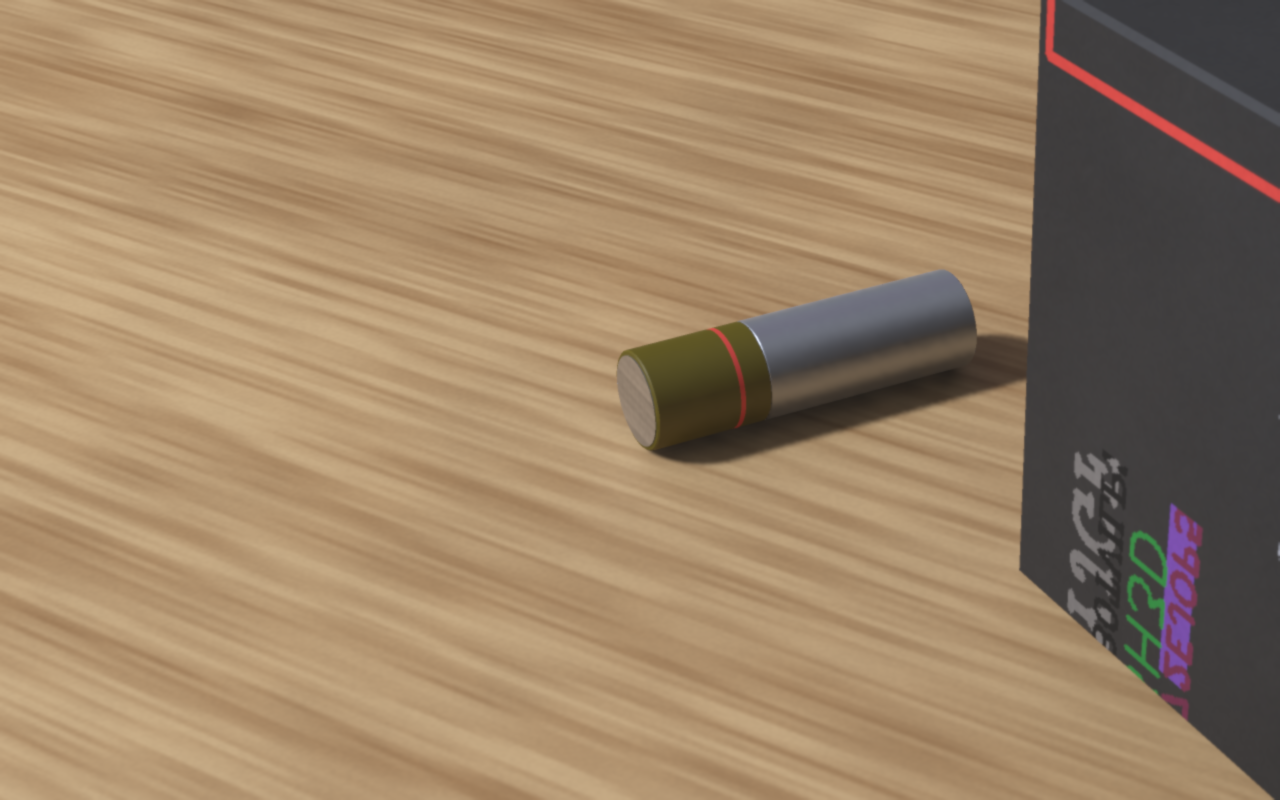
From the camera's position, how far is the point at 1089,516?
0.318m

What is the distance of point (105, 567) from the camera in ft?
1.141

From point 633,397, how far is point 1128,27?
10.4 centimetres

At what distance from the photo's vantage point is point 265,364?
0.393 meters

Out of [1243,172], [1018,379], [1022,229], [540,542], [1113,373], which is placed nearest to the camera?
[1243,172]

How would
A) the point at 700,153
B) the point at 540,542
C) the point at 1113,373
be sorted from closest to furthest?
the point at 1113,373
the point at 540,542
the point at 700,153

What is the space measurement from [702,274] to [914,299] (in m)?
0.048

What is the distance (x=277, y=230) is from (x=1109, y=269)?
0.566 ft

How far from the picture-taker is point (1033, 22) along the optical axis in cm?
49.1

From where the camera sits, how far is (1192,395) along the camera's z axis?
11.44 inches

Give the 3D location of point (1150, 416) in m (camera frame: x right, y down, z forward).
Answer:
(0.057, 0.002, 0.299)

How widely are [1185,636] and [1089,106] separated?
62mm

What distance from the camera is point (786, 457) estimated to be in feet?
1.195

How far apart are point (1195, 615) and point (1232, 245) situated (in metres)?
0.048

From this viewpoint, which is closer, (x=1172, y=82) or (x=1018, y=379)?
(x=1172, y=82)

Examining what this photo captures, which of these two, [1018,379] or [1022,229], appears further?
[1022,229]

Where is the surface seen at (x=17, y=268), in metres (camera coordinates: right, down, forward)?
(-0.099, -0.021, 0.423)

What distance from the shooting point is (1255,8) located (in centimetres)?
28.8

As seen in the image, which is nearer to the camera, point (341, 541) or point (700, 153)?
point (341, 541)

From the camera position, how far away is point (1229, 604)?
29.4 cm

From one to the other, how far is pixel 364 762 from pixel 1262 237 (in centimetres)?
11.9

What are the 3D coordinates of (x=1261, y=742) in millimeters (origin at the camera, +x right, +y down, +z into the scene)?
(69, 38, 296)

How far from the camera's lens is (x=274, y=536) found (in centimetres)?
35.2
